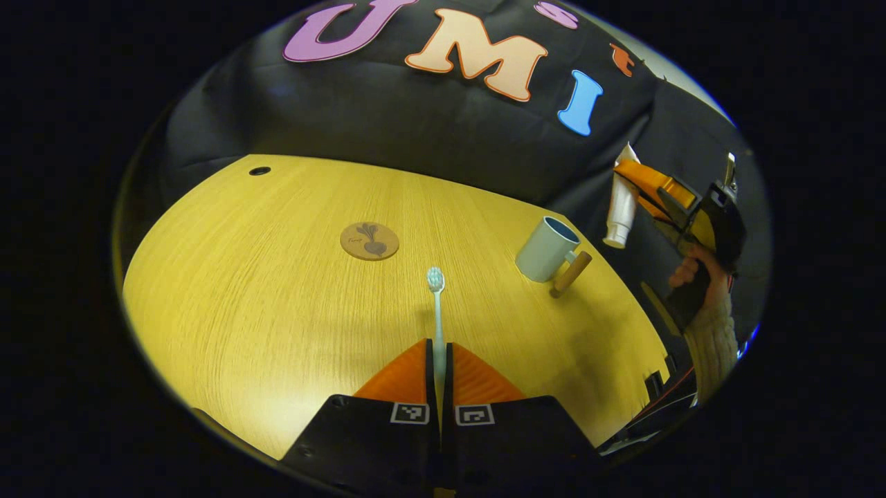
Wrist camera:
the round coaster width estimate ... 82 millimeters
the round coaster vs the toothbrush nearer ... the toothbrush
